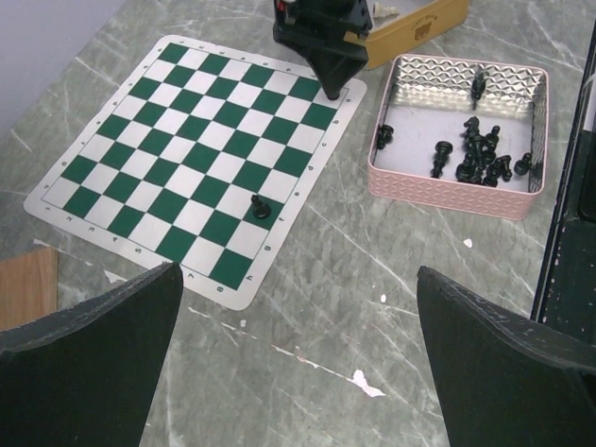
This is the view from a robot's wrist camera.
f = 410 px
How far back from the lens is the spot at pixel x=198, y=159? Round it. 52 cm from the camera.
The spot at pixel x=386, y=237 is how far from the camera? Round it. 43 cm.
What is the distance between the camera and the spot at pixel x=591, y=197? Round it. It's about 41 cm away.
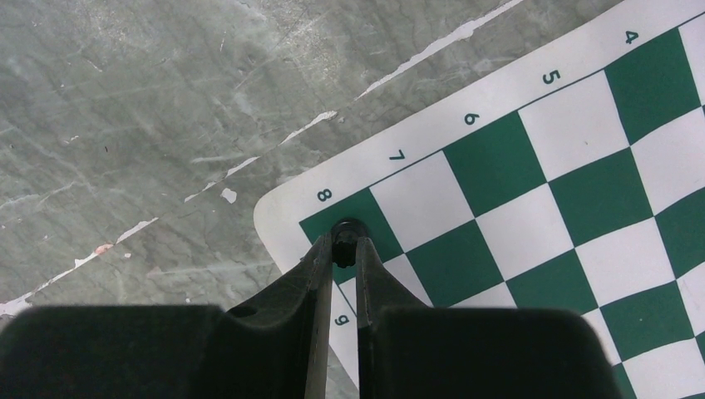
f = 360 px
How far back from the lens is the spot at pixel x=217, y=42? Round it. 15 cm from the camera.
The spot at pixel x=258, y=131 is how far from the camera? Round it. 16 cm.
What is the distance between the camera and the spot at pixel x=416, y=238? Round it. It's about 17 cm away.
